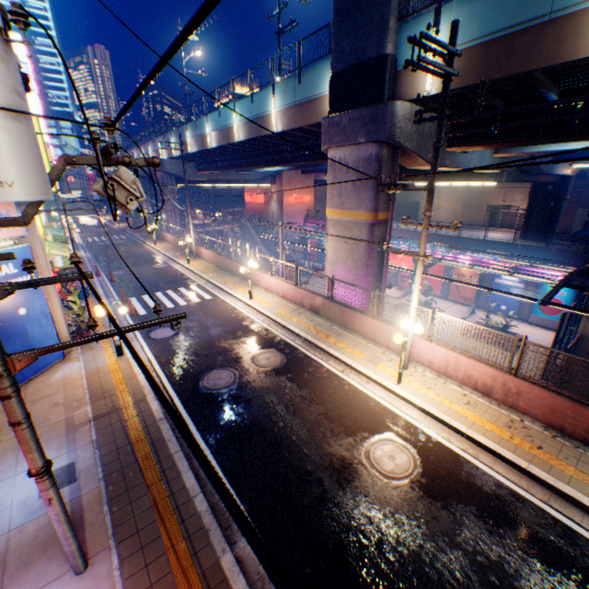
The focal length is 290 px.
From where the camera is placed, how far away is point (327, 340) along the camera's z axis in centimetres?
1270

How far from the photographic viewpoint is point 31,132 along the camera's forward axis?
2793 millimetres

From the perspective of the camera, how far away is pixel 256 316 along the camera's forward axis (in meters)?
15.5

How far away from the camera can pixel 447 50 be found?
23.2 feet

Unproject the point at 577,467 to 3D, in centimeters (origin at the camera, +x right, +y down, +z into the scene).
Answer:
(665, 408, 692)

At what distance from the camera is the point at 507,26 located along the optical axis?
8.69 m

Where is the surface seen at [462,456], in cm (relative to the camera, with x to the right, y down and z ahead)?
(425, 411, 746)

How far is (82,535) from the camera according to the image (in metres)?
5.64

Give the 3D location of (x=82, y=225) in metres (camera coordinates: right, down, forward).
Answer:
(-38.04, -12.46, 52.81)

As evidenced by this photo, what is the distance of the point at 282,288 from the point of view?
674 inches

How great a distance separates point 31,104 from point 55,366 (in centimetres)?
5468

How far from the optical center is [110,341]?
41.4 feet

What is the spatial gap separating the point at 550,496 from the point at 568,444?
72.9 inches

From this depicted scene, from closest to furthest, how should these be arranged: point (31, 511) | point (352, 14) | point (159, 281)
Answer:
1. point (31, 511)
2. point (352, 14)
3. point (159, 281)

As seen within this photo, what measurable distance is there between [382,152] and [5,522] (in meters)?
15.4

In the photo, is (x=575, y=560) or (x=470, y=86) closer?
(x=575, y=560)

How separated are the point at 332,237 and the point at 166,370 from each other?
9.92 meters

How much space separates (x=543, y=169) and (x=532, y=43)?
1944cm

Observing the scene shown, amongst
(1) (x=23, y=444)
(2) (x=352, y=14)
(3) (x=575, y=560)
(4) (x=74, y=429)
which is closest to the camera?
(1) (x=23, y=444)

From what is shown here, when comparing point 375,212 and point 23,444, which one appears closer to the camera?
point 23,444

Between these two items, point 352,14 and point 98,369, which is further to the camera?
point 352,14

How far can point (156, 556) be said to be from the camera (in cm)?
531

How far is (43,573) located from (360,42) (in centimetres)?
1775
